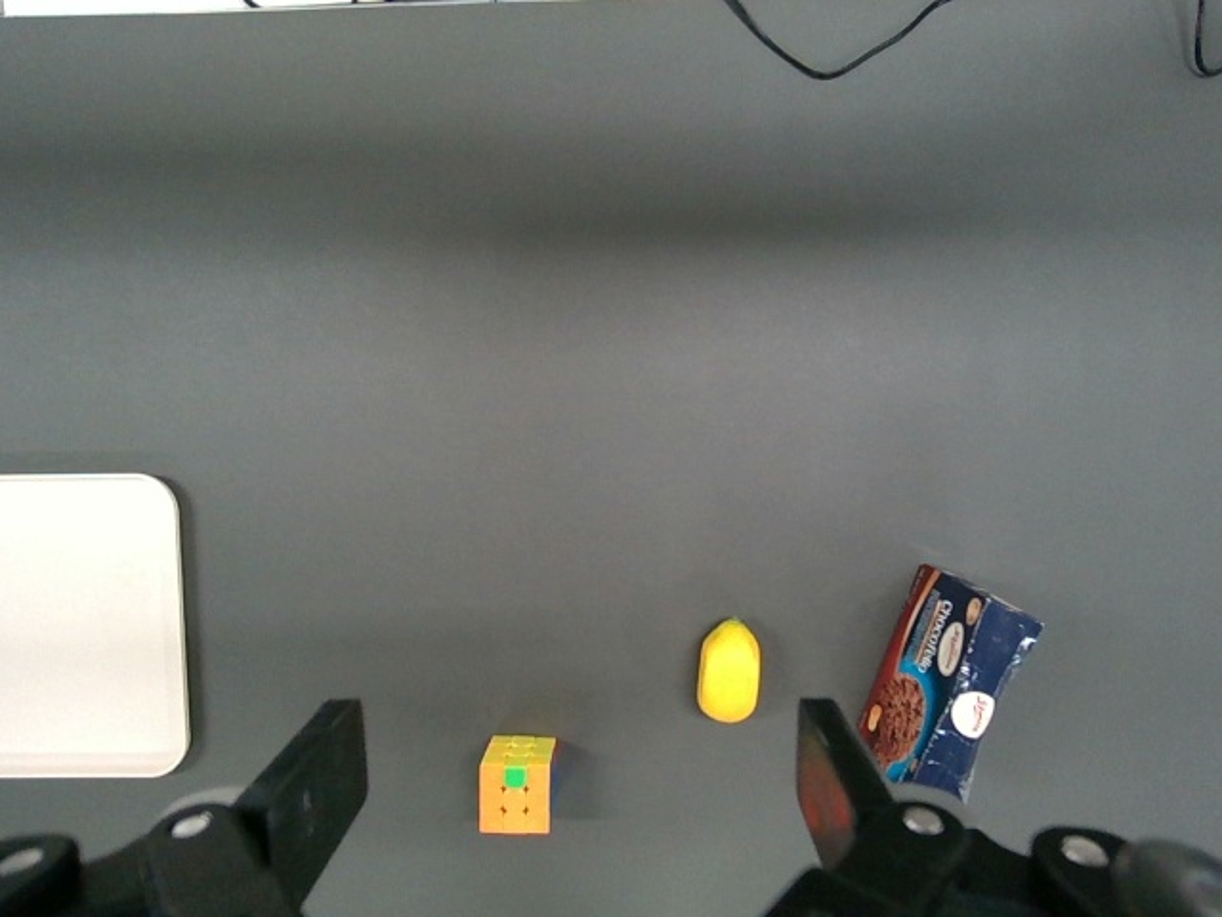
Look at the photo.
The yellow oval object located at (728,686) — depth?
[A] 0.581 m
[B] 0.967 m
[A] 0.581 m

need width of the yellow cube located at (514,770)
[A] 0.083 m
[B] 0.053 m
[B] 0.053 m

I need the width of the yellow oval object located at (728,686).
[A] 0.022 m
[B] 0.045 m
[B] 0.045 m

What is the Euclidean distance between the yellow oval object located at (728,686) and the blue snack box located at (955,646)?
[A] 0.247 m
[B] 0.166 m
[B] 0.166 m

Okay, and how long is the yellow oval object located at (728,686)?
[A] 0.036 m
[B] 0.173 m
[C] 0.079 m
[C] 0.079 m

